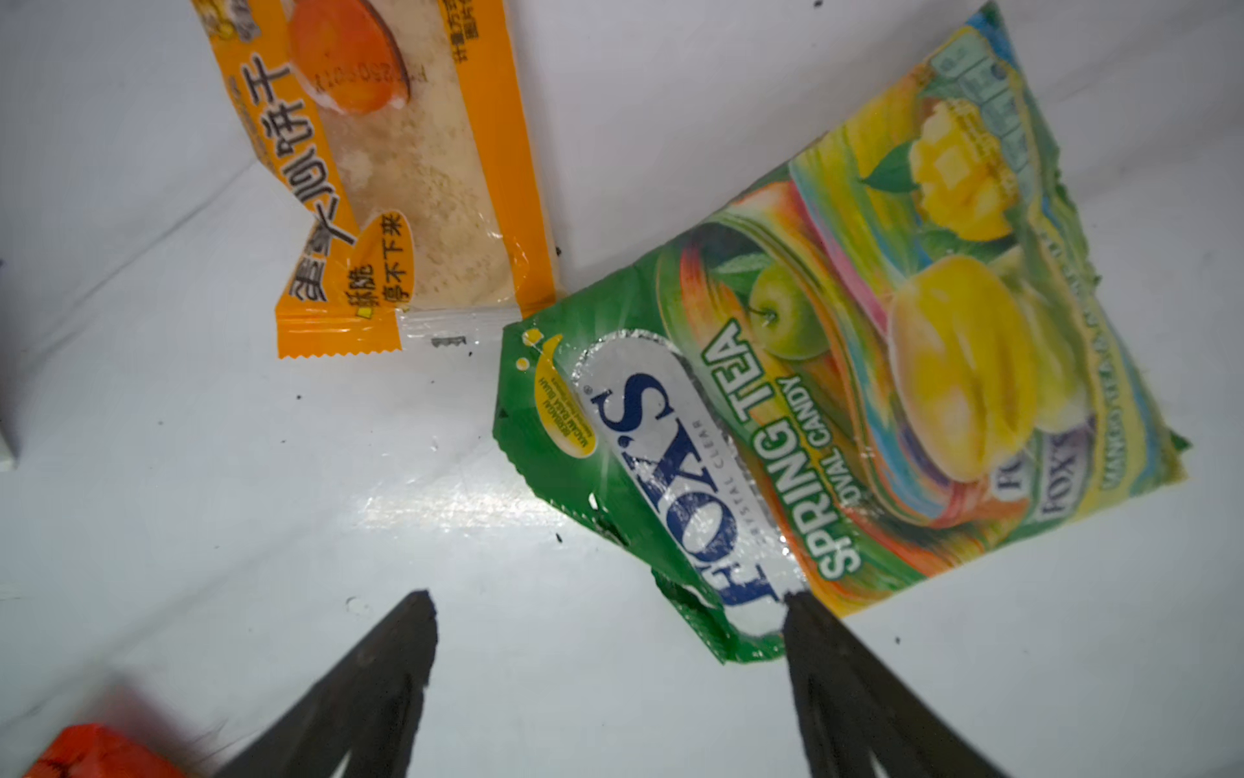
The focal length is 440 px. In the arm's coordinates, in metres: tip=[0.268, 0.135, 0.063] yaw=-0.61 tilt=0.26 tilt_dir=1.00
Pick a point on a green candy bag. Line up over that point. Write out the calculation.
Green candy bag: pixel (844, 395)
Going straight down, the gripper lands at: (602, 523)
Gap right in the image ≈ 0.062 m
Gap up in the image ≈ 0.039 m
Image right, in the arm's axes = (cos(yaw), sin(yaw)) = (cos(-0.61), sin(-0.61)) = (0.820, -0.573)
Image up, in the arm's axes = (-sin(yaw), cos(yaw)) = (0.573, 0.820)
Move = gap right · image right + gap up · image up = 0.062 · (0.820, -0.573) + 0.039 · (0.573, 0.820) = (0.073, -0.004) m
New position = tip + move = (0.268, 0.135) + (0.073, -0.004) = (0.341, 0.131) m
Distance to move = √(0.073² + (-0.004)²) = 0.073 m
Already lined up (within 0.02 m)? 0.073 ≥ 0.02, so no
